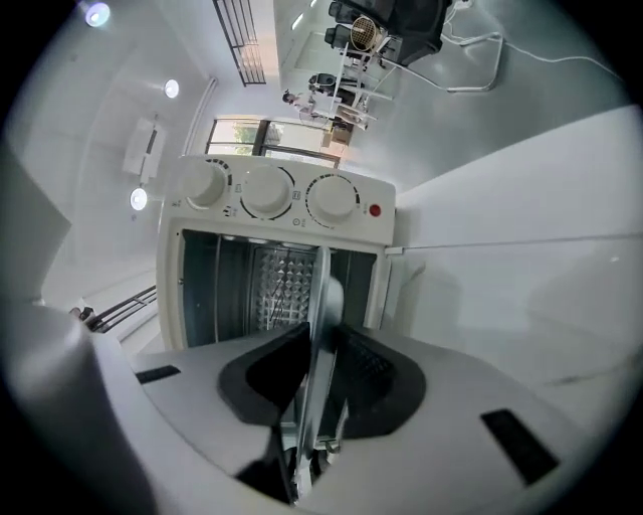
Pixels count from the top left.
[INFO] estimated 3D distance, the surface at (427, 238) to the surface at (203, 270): 10.2 in
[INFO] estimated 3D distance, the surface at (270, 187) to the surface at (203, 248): 4.8 in
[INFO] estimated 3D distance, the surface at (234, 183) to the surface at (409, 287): 8.0 in
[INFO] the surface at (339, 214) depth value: 5.3 in
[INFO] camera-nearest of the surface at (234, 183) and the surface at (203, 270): The surface at (234, 183)
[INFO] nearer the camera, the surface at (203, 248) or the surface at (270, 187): The surface at (270, 187)
